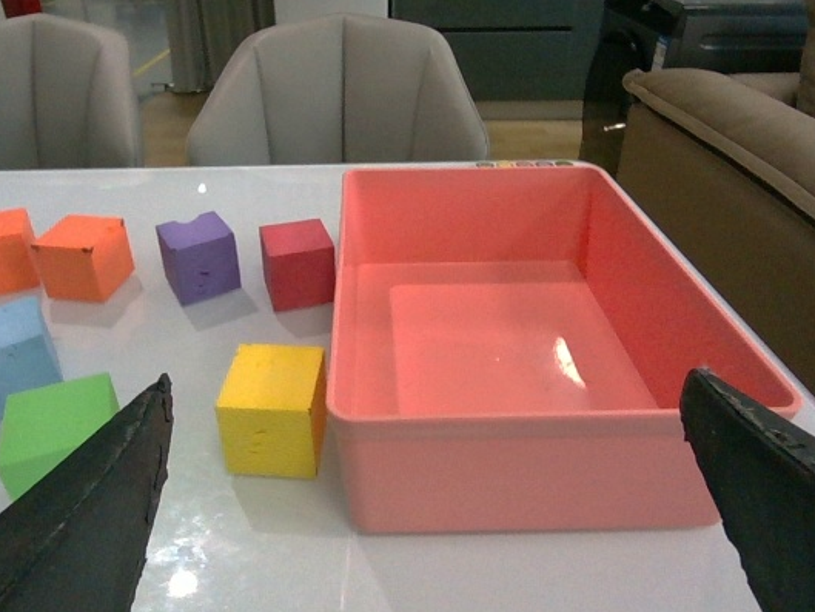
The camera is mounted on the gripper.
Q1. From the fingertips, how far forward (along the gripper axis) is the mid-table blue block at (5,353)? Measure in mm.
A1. That'd be 264 millimeters.

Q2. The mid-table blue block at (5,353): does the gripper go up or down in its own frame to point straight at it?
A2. Go down.

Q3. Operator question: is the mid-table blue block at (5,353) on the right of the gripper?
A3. No

